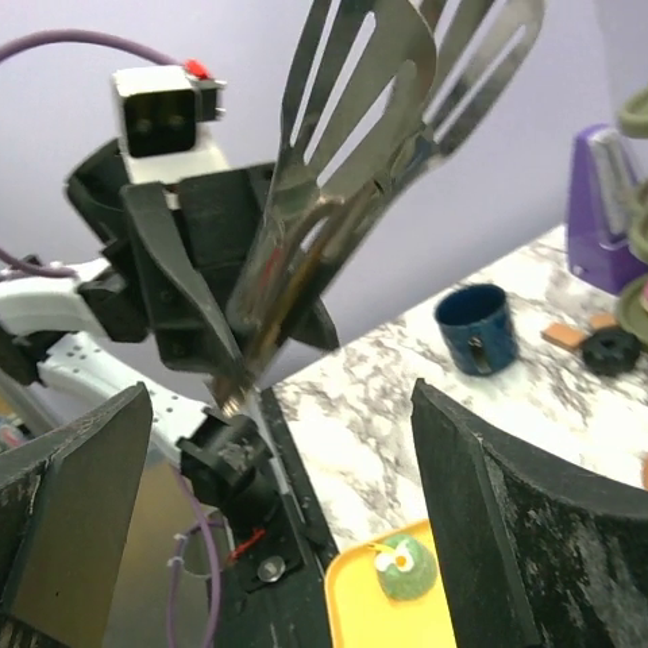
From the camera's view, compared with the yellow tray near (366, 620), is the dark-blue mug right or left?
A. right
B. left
A.
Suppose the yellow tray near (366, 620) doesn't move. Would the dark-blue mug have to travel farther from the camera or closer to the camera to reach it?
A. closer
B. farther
A.
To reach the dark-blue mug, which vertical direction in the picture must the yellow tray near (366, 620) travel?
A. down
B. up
B.
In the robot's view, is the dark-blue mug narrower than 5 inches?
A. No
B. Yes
B.
